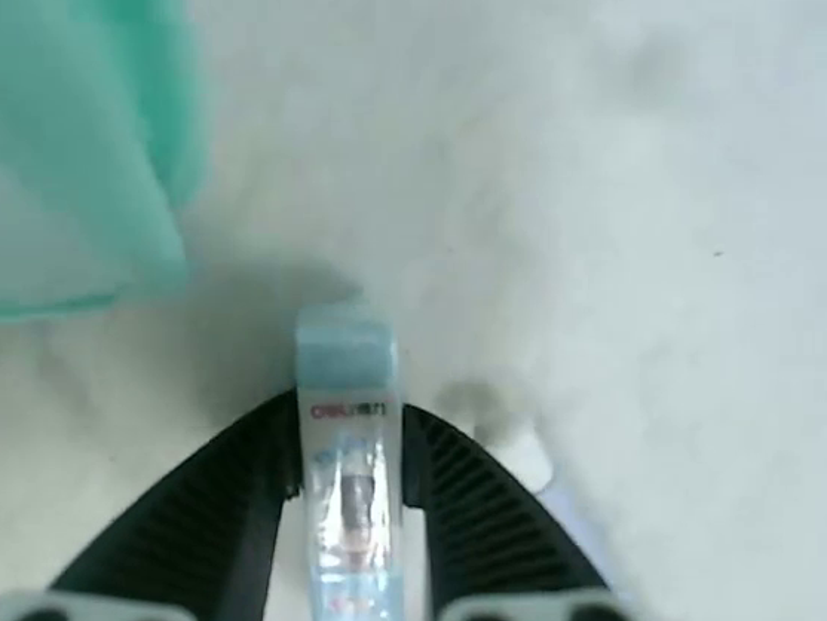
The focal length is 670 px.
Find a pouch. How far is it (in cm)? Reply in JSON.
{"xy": [27, 116], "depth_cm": 14.0}
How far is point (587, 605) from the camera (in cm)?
7.6
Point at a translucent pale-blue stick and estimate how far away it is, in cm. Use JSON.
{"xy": [352, 532], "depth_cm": 12.8}
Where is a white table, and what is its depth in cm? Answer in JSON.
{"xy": [590, 174], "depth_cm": 14.6}
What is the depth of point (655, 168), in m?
0.147
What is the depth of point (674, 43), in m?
0.140
